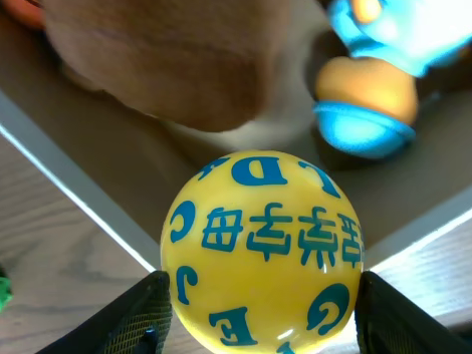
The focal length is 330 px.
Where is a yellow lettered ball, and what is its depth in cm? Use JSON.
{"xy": [262, 247], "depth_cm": 8.1}
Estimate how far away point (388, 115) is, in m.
0.151
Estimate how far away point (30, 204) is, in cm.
23.3
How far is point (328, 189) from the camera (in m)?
0.093
